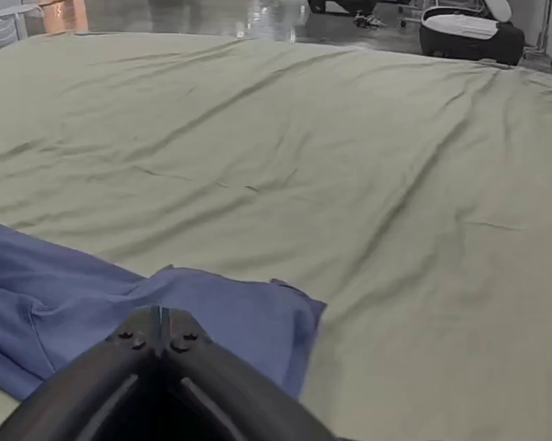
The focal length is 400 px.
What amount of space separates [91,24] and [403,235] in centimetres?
428.7

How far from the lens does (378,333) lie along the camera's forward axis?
1.160 ft

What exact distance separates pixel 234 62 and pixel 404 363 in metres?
0.798

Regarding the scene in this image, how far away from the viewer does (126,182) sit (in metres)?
0.492

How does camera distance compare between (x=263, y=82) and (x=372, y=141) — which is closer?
(x=372, y=141)

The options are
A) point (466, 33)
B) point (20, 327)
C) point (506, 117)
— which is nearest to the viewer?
point (20, 327)

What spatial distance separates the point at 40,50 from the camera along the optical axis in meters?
1.019

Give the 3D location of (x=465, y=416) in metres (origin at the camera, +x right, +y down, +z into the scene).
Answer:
(0.160, 0.159, 0.292)

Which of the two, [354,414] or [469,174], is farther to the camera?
[469,174]

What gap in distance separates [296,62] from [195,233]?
653 mm

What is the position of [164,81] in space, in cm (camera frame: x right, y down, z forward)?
(-23.0, -29.4, 79.6)

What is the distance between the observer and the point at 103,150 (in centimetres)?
55.3

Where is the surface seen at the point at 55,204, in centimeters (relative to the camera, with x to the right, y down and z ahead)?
(-26.6, -1.3, 44.3)

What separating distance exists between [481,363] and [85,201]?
18.08 inches

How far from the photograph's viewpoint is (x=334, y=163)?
1.857 feet

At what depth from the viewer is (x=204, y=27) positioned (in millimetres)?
3354

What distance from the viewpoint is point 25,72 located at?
0.851 metres

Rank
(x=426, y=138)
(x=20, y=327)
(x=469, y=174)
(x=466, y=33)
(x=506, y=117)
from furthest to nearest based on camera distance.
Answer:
(x=466, y=33) → (x=506, y=117) → (x=426, y=138) → (x=469, y=174) → (x=20, y=327)

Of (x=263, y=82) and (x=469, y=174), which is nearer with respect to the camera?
(x=469, y=174)

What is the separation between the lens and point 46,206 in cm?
43.6

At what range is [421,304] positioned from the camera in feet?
1.251

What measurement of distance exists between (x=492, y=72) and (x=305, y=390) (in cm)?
104.2

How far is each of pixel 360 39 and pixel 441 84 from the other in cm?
245.1
